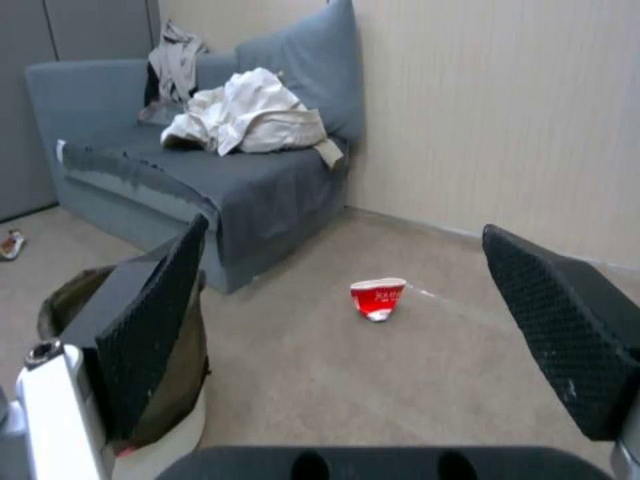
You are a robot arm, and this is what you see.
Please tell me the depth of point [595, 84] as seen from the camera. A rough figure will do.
Point [595, 84] sits 101 cm from the camera.
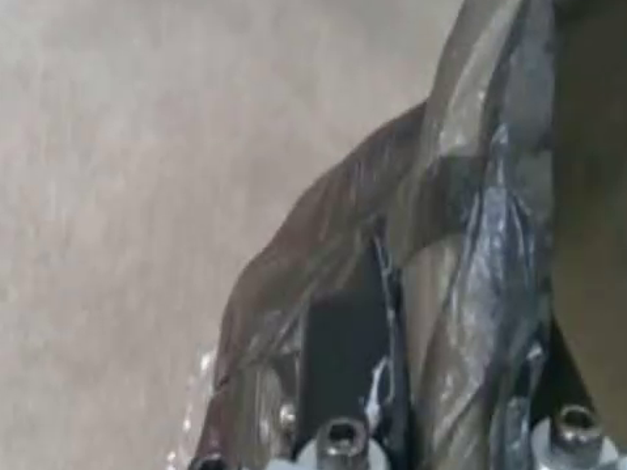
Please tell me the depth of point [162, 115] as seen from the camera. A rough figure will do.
Point [162, 115] sits 54 cm from the camera.
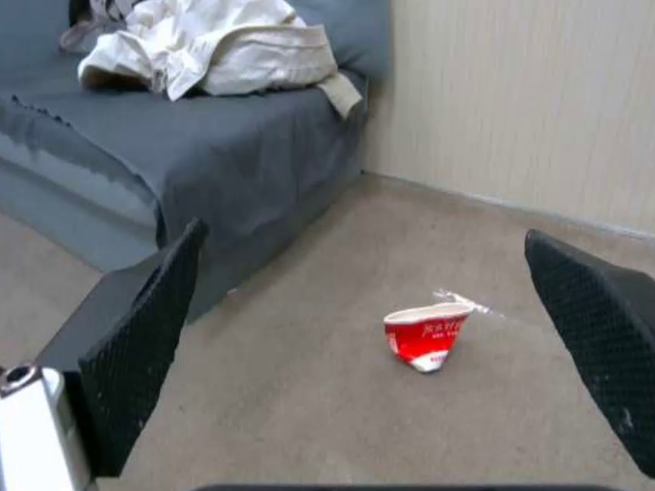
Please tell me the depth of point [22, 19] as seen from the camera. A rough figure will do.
Point [22, 19] sits 142 cm from the camera.
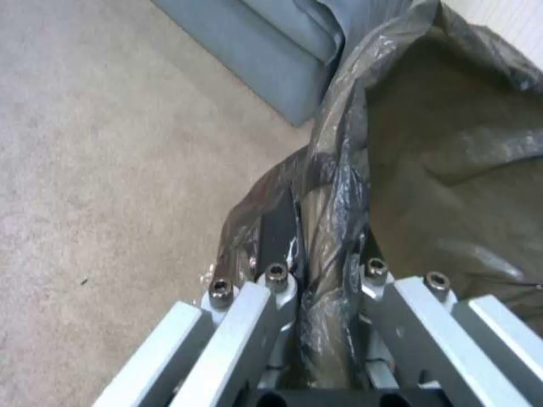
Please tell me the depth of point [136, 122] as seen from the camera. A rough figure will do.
Point [136, 122] sits 64 cm from the camera.
